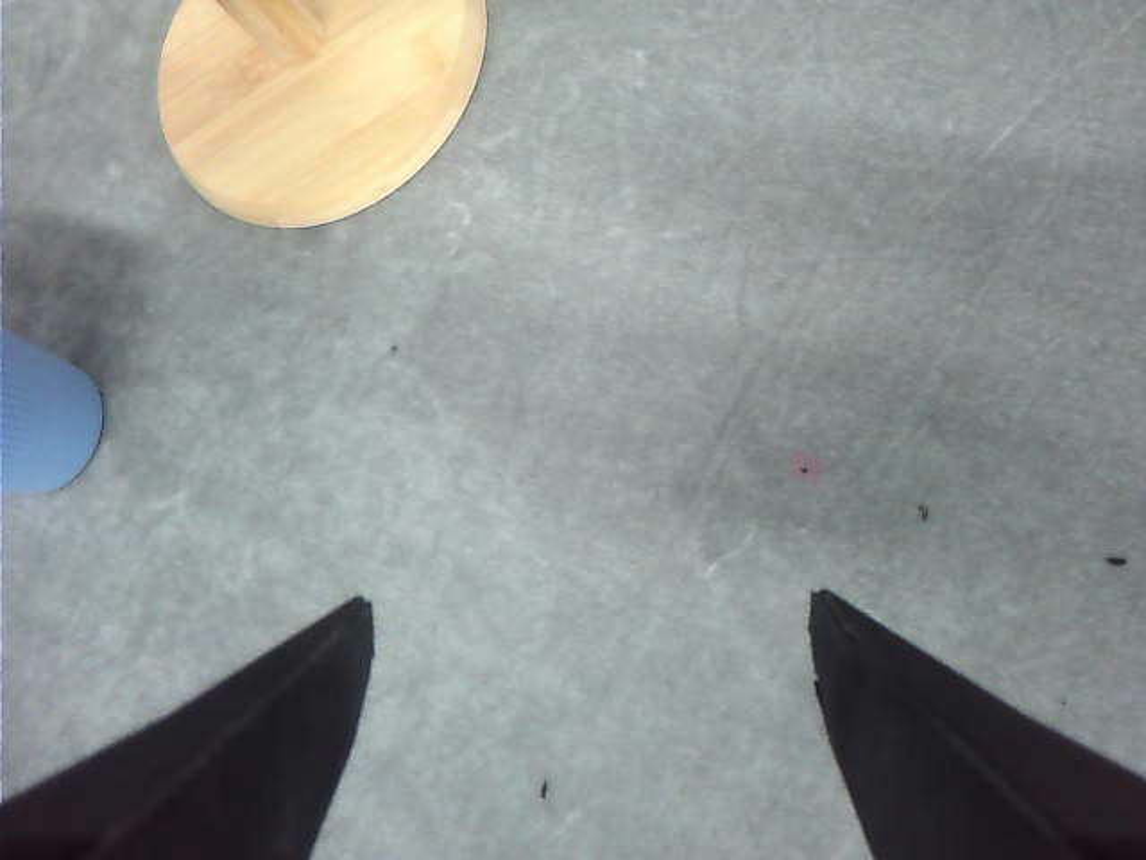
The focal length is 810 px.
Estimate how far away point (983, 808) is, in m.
0.079
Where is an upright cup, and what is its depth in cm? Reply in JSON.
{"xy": [40, 439], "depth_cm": 31.0}
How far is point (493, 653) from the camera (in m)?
0.276
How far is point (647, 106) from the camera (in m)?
0.301
